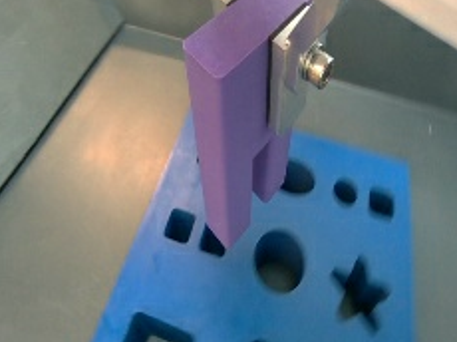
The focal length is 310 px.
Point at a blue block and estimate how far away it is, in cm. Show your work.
Pixel: (310, 311)
Edges: (124, 265), (412, 265)
Size in the image = 412 - 124 = 288 px
Physical size ~ 23.8 cm
Depth = focal length * physical size / size in the image = 310 * 23.8 / 288 = 25.6 cm
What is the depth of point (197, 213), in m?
0.28
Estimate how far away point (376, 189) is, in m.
0.29
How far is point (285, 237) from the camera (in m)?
0.28
